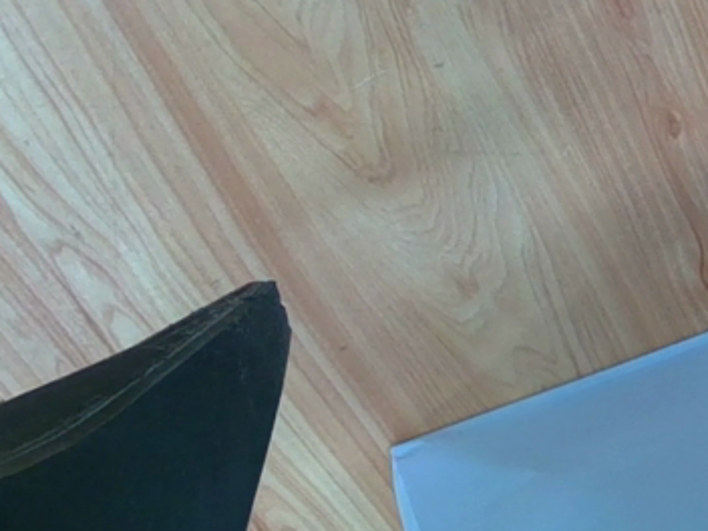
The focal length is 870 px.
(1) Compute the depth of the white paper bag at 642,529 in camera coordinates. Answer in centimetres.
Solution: 22.8 cm
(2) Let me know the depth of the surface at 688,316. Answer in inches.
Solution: 12.2 in
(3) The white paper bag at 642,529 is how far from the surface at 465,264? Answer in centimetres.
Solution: 10.3 cm
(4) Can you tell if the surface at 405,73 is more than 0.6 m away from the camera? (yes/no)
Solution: No
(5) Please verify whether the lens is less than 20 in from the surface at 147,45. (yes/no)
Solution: Yes
